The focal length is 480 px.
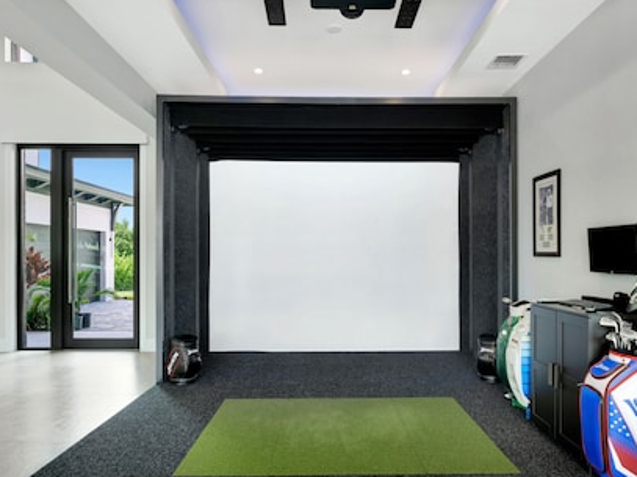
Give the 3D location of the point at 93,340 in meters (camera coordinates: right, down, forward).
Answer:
(-3.07, 1.40, 6.66)

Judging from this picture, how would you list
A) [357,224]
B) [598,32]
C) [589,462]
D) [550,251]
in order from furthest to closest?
1. [357,224]
2. [550,251]
3. [598,32]
4. [589,462]

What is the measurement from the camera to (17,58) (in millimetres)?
6794

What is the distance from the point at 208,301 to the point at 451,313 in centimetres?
314

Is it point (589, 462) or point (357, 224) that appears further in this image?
point (357, 224)

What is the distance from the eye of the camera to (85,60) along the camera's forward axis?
11.9ft

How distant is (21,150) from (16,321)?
231 cm

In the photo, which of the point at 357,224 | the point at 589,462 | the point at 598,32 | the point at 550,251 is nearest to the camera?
the point at 589,462

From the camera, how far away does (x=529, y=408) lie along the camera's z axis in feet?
12.0

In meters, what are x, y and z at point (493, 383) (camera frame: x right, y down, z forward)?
(1.74, 1.45, 4.63)

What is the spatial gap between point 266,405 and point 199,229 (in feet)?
7.81

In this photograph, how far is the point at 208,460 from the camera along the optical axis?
3.03 metres

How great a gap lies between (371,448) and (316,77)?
3.68 m

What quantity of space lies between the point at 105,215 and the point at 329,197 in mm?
3185

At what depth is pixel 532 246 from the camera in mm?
4469

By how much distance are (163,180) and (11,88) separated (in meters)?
3.18

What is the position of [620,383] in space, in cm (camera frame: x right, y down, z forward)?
(157, 76, 240)

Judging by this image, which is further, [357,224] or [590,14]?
[357,224]

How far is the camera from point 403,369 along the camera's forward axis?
17.3ft

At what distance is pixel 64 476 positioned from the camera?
2835 mm

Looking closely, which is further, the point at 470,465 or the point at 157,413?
the point at 157,413

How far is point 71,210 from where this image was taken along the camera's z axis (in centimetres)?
671

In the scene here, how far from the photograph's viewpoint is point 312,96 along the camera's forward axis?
514 centimetres
